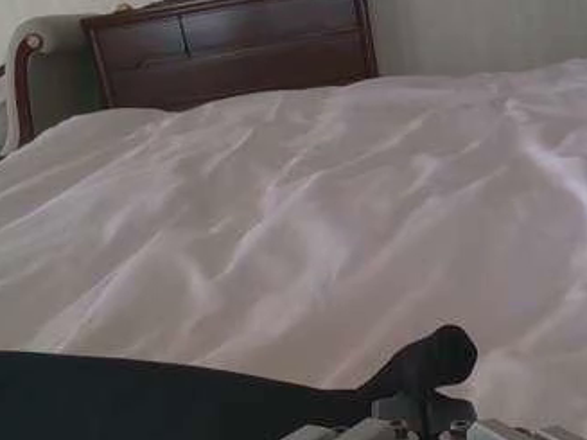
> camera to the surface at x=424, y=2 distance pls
approximately 325.1 cm
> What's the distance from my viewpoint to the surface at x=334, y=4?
approximately 284.1 cm
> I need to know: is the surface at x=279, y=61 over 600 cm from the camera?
no
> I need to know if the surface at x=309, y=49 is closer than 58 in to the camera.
no
